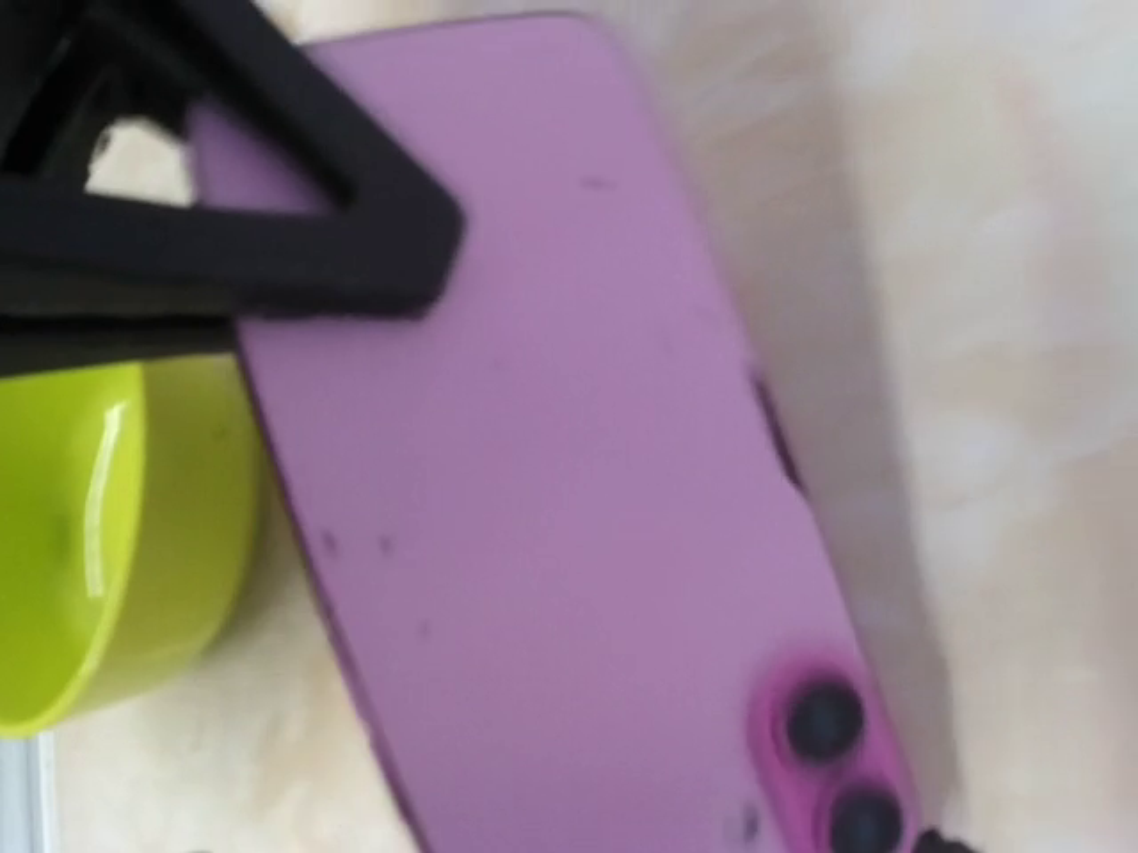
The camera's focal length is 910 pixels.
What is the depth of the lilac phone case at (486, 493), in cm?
11.9
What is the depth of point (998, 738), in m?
0.127
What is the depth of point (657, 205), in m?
0.125
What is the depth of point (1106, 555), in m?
0.123
